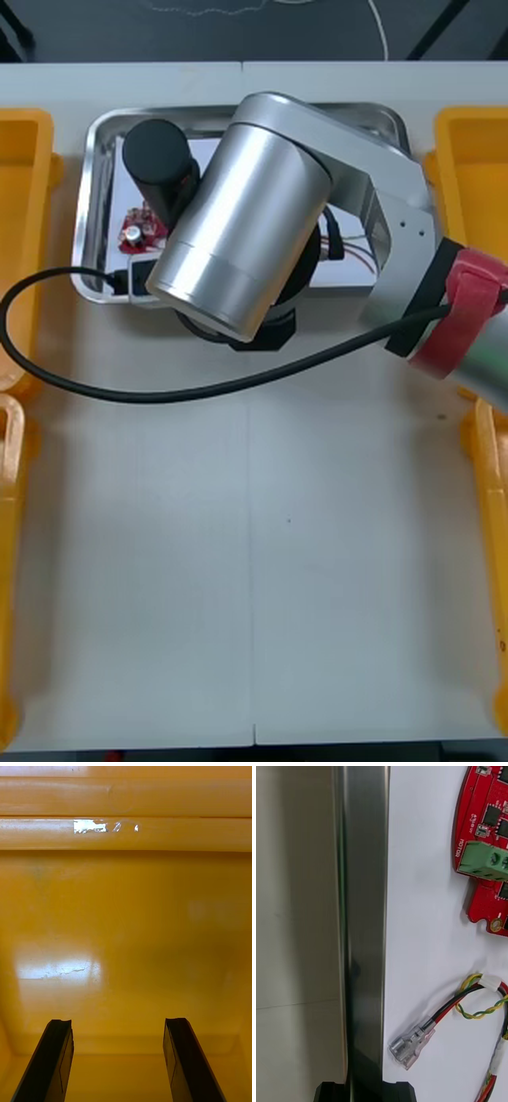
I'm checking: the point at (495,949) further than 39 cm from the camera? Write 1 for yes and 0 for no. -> 0
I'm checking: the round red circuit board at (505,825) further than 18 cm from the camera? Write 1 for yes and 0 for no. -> 0
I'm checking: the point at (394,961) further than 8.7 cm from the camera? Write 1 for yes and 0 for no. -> 1
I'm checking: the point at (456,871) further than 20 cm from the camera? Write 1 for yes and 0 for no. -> 0
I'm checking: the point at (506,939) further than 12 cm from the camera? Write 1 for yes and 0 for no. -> 1
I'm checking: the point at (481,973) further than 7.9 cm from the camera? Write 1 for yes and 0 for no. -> 1
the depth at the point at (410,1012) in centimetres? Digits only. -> 15.9
